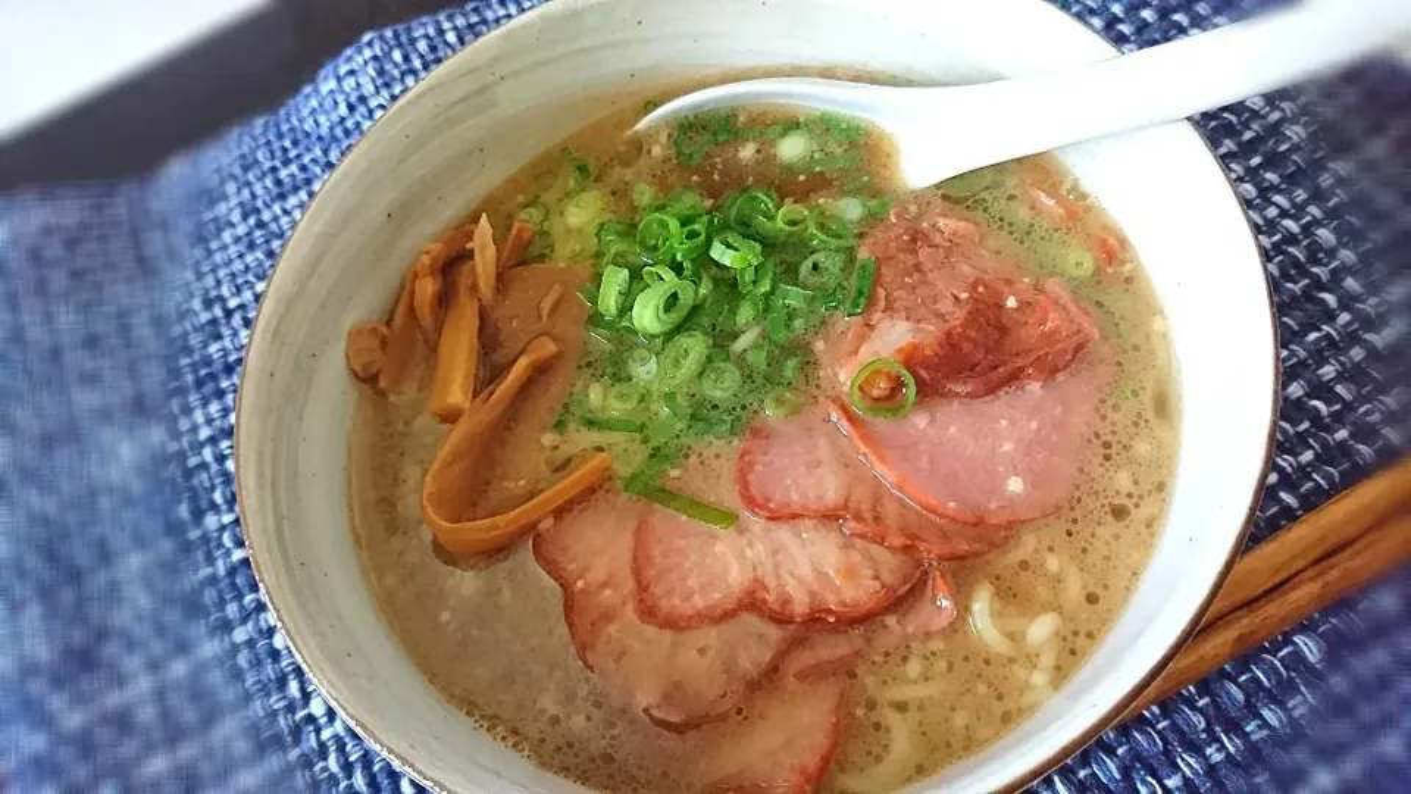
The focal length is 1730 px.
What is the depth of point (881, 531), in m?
0.324
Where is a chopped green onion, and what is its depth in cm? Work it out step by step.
Pixel: (688, 506)
Endpoints: (640, 490), (734, 524)
Size in the image = sqrt((734 - 640)**2 + (524 - 490)**2) = 100 px
Physical size ~ 1.9 cm
Depth = focal length * physical size / size in the image = 1730 * 1.9 / 100 = 32.9 cm
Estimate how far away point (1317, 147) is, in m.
0.379
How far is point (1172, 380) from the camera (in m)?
0.341
